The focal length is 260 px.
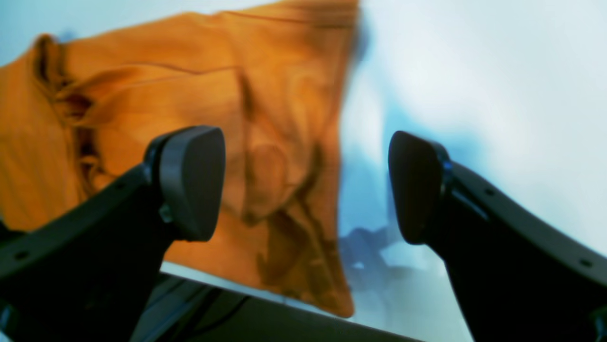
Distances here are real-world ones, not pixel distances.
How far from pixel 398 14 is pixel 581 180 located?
114 millimetres

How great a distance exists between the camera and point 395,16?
0.127 meters

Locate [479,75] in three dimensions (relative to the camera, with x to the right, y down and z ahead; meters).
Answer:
(0.081, -0.044, 0.120)

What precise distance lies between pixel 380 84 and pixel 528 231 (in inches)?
4.00

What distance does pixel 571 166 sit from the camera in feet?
0.379

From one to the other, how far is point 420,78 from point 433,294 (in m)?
0.120

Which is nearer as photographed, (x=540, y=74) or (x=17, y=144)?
(x=540, y=74)

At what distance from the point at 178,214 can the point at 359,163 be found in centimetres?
10.2

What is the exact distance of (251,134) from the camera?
0.459ft

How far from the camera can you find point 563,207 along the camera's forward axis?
12.0cm

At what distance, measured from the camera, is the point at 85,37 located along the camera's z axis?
0.201 metres

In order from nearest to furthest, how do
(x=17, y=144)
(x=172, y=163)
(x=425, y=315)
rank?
(x=172, y=163) → (x=425, y=315) → (x=17, y=144)

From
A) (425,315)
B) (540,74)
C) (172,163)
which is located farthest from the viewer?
(425,315)

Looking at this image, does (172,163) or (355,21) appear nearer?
(172,163)

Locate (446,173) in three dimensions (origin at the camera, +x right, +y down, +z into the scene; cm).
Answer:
(3.7, 0.0, 6.8)

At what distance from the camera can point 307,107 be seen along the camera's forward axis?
0.145m

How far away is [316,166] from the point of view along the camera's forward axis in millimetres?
154

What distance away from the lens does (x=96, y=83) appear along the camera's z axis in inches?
6.53

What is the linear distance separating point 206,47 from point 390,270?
17.8 centimetres

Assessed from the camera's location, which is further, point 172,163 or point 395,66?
point 395,66

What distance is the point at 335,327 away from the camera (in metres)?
0.178

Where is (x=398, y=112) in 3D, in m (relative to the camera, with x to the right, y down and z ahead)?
(0.049, -0.031, 0.136)

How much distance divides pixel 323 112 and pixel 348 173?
0.124 feet
